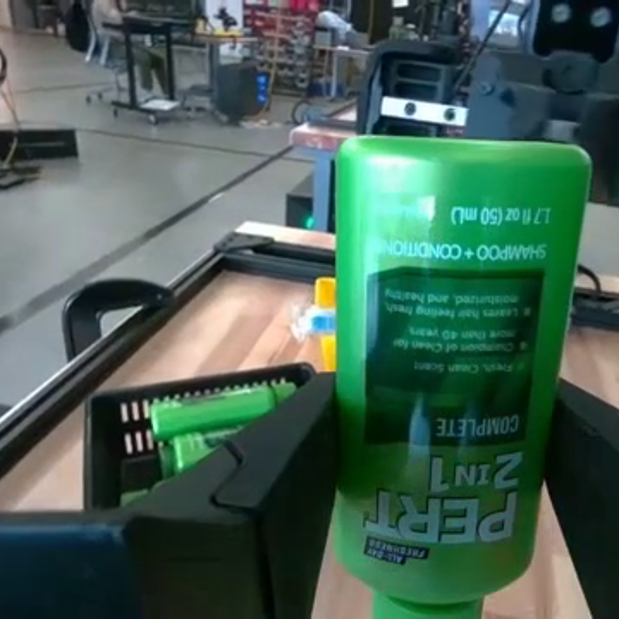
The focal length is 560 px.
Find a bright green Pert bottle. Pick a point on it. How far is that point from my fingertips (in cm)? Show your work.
Where the fingertips would meet: at (442, 412), depth ≈ 11.0 cm
Bright green Pert bottle: at (461, 208), depth ≈ 7.4 cm
Ahead = object depth - fingertip depth = 7.4 - 11.0 = -3.6 cm
Right of the fingertips ≈ -0.1 cm
Down from the fingertips ≈ -3.3 cm
Total distance = sqrt(ahead^2 + right^2 + down^2) = sqrt((-3.6)^2 + (-0.1)^2 + (-3.3)^2) = 4.9 cm
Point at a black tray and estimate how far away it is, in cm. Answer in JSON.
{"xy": [121, 446], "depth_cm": 37.7}
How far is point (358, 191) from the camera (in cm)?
7.8
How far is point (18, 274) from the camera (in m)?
2.498
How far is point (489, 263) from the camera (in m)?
0.076
